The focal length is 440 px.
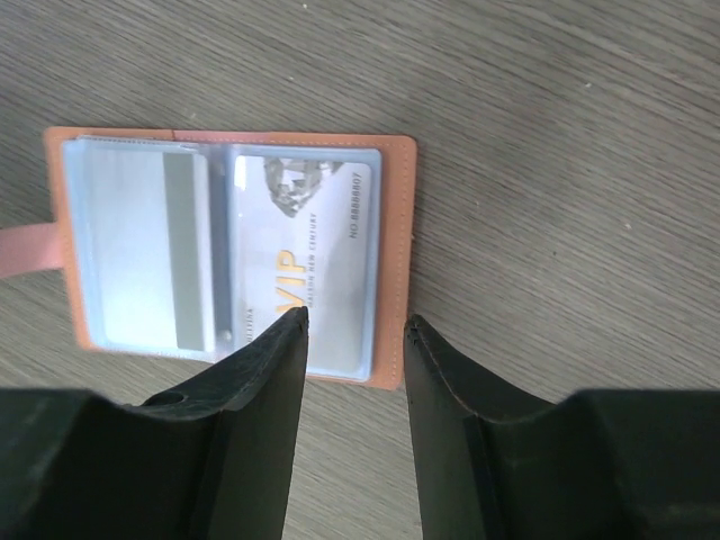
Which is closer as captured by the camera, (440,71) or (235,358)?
(235,358)

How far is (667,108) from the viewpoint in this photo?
149mm

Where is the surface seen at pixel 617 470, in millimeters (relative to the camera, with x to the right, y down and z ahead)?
(19, 15, 32)

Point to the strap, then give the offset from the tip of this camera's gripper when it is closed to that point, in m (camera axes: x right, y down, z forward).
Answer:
[23,250], offset (-0.162, -0.027, 0.063)

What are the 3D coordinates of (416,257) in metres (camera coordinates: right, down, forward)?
(0.022, -0.005, 0.179)

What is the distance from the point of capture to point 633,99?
0.493 ft

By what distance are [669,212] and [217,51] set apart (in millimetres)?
180

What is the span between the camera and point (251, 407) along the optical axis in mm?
74

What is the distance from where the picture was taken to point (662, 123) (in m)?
0.150

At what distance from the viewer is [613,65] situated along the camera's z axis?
0.488 feet

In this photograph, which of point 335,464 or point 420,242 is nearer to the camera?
point 420,242

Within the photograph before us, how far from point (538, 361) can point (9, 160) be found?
252 mm

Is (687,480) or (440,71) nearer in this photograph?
(687,480)

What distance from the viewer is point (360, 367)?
18.4 centimetres

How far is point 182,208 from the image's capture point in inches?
7.10

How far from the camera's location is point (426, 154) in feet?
0.549

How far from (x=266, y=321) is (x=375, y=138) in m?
0.087

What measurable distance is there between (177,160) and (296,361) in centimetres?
10.5
